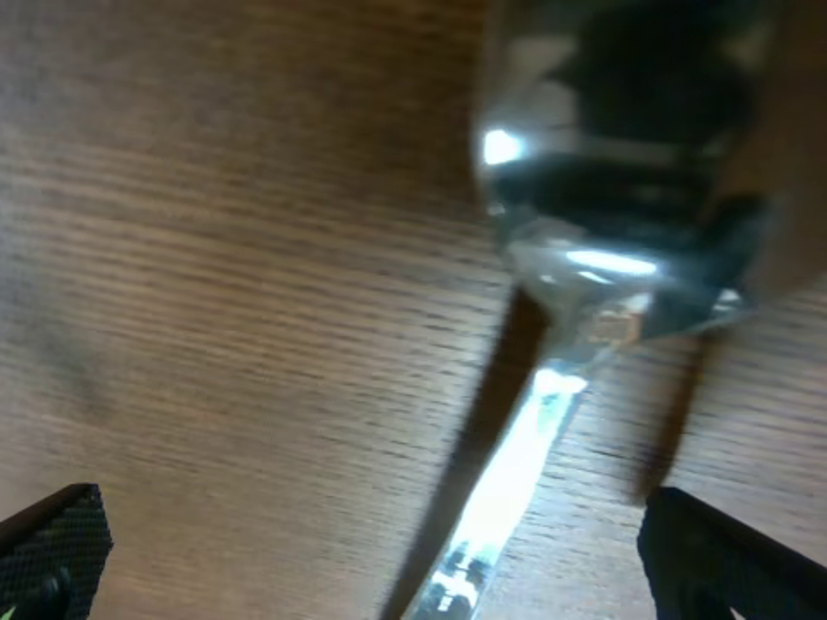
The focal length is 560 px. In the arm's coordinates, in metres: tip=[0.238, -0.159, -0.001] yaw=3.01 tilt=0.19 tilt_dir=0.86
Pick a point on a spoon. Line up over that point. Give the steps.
Spoon: at (684, 186)
Spot straight below the gripper: (372, 466)
Gap right in the picture ≈ 0.037 m
Gap up in the picture ≈ 0.058 m
Picture right, in the arm's axes = (cos(yaw), sin(yaw)) = (cos(3.01), sin(3.01)) = (-0.991, 0.131)
Picture up, in the arm's axes = (-sin(yaw), cos(yaw)) = (-0.131, -0.991)
Move = gap right × picture right + gap up × picture up = 0.037 × (-0.991, 0.131) + 0.058 × (-0.131, -0.991) = (-0.044, -0.053) m
Target = tip + move = (0.238, -0.159) + (-0.044, -0.053) = (0.194, -0.212) m
Distance to move = √((-0.044)² + (-0.053)²) = 0.069 m
Lined up before moving (within 0.02 m)? 0.069 ≥ 0.02, so no
